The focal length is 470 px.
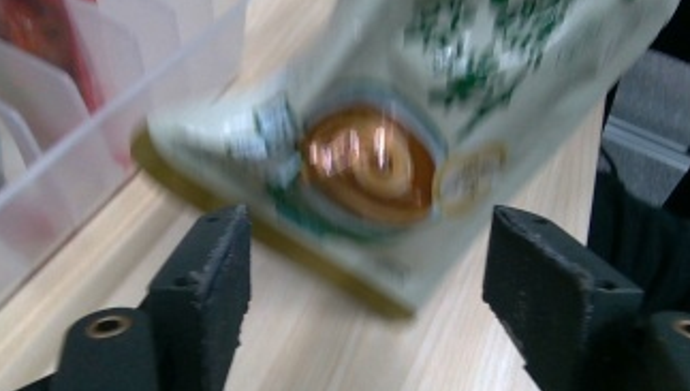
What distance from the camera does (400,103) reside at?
14.8 cm

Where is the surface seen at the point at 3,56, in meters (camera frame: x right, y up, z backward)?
(-0.124, 0.050, -0.164)

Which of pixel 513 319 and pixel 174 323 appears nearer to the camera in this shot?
pixel 174 323

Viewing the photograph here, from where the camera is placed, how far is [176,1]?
21.6cm

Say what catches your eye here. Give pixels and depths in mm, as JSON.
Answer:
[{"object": "packet", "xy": [389, 116], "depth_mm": 149}]

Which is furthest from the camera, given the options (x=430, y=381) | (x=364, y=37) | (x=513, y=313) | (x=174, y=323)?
(x=430, y=381)

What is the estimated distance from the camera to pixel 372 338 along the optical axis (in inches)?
7.21

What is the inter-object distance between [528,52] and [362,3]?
2.05 inches

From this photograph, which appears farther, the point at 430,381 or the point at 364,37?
the point at 430,381

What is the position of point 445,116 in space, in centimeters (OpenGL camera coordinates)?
(3.1, 2.5, -14.8)

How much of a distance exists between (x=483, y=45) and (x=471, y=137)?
0.03 meters

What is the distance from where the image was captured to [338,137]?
15.1 centimetres

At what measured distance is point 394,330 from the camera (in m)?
0.19

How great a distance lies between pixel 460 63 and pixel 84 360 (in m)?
0.12

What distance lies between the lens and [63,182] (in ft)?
0.54

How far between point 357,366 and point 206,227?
108mm

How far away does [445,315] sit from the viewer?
0.636ft

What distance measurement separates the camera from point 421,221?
0.16m
